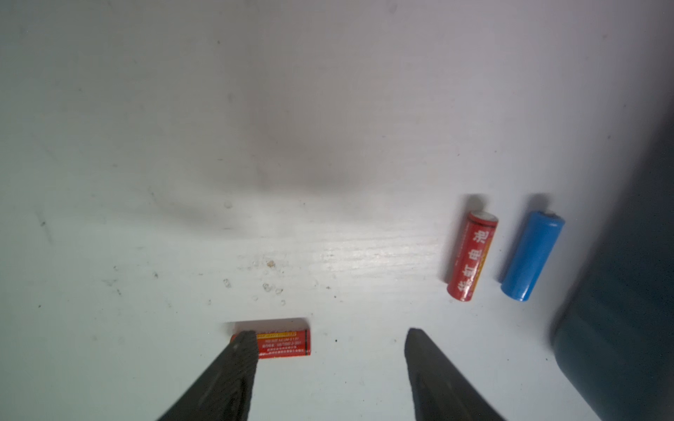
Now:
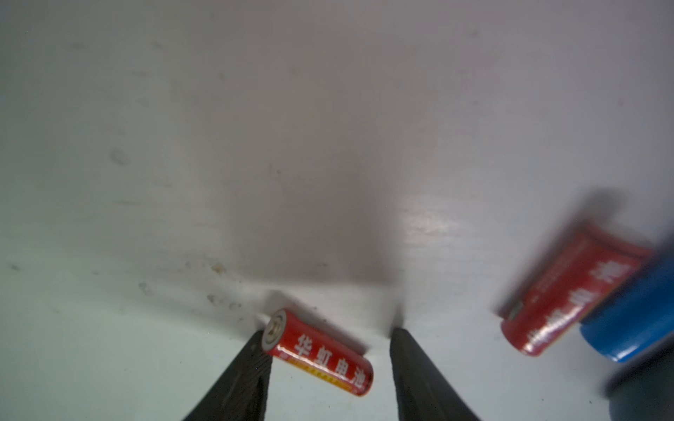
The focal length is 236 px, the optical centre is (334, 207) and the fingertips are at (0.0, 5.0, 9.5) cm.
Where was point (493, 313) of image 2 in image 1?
[440, 280]
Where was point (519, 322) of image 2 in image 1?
[453, 280]
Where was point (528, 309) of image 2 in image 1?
[455, 270]
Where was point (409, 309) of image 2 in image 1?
[388, 285]
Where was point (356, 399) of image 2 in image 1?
[365, 373]
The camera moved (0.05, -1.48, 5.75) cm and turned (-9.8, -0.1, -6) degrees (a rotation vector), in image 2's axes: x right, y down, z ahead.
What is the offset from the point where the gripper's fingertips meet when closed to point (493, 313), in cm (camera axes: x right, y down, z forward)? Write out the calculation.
Match in image 1: (440, 280)
Lens distortion: small
With the camera's turn undone = (440, 280) rotated by (9.8, 0.1, 6) degrees = (430, 248)
Shift in y = 248 - 313 = -65 px
Pixels from centre = 248 - 207 = 41 px
Depth = (focal length · move down - pixels from centre · move ahead) / shift = (236 · (-1.48) - 41 · 5.75) / (-65) = (-349.28 - 235.75) / (-65) = -585.03 / (-65) = 9.0 cm
Right of the camera ≈ 6.1 cm
Down from the camera ≈ 3.8 cm
Offset = (right, down, depth) - fingertips = (6.1, 3.8, 9.0) - (0.0, 5.0, 9.5) = (6.1, -1.2, -0.5) cm
Would the fingertips close on that exact spot? no
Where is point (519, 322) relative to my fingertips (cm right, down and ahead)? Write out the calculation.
Match in image 1: (453, 280)
Lens distortion: small
With the camera's turn undone = (453, 280) rotated by (9.8, 0.1, 6) degrees = (443, 249)
Shift in x = 443 - 519 = -76 px
Pixels from centre = 443 - 334 = 109 px
Depth = (focal length · move right - pixels from centre · move ahead) / shift = (236 · 0.05 - 109 · 5.75) / (-76) = (11.8 - 626.75) / (-76) = -614.95 / (-76) = 8.1 cm
Right of the camera ≈ 6.4 cm
Down from the camera ≈ 3.7 cm
Offset = (right, down, depth) - fingertips = (6.4, 3.7, 8.1) - (0.0, 5.0, 9.5) = (6.4, -1.3, -1.4) cm
Would the fingertips close on that exact spot? no
